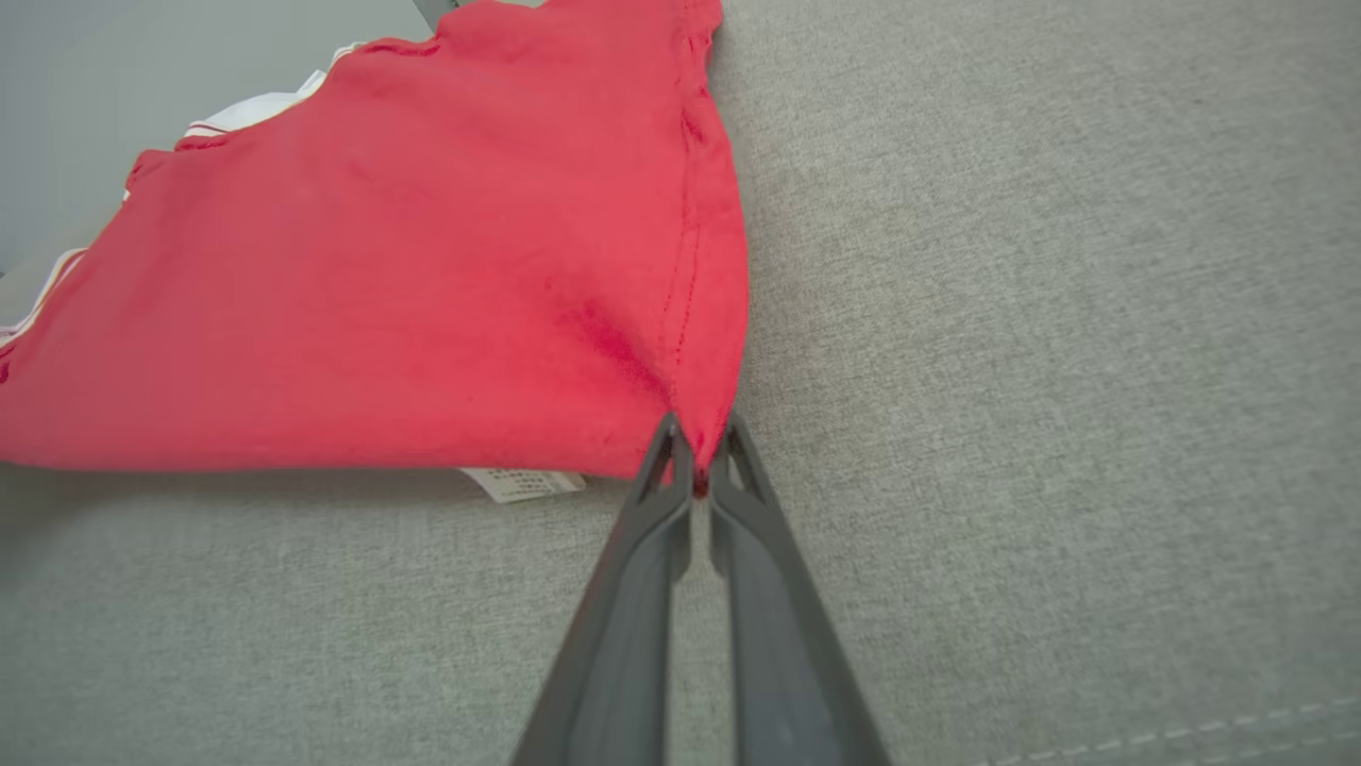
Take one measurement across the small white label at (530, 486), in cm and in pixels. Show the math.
Real span ~ 3.0 cm
Endpoints: (480, 485), (583, 489)
Span in the image = sqrt((583 - 480)**2 + (489 - 485)**2) = 103 px
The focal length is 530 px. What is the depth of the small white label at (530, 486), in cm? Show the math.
Depth = focal length * real span / span in the image = 530 * 3.0 / 103 = 15.4 cm
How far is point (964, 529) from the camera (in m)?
0.11
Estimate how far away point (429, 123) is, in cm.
23.8
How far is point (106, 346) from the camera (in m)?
0.21
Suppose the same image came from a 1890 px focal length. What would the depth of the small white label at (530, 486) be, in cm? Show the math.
Depth = focal length * real span / span in the image = 1890 * 3.0 / 103 = 55.0 cm
